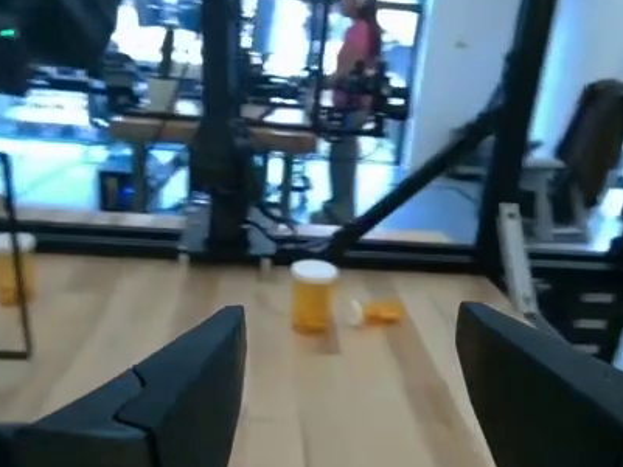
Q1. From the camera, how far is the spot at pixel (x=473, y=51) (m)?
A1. 4.39 m

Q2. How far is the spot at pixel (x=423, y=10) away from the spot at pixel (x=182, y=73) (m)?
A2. 2.94 m

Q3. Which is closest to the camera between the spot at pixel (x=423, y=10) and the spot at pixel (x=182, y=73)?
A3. the spot at pixel (x=182, y=73)

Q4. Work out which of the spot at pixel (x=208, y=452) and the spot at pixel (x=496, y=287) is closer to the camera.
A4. the spot at pixel (x=208, y=452)

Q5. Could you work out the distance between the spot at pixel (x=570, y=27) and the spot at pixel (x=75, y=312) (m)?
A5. 4.11 m

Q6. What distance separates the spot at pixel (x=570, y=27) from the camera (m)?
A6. 3.66 m

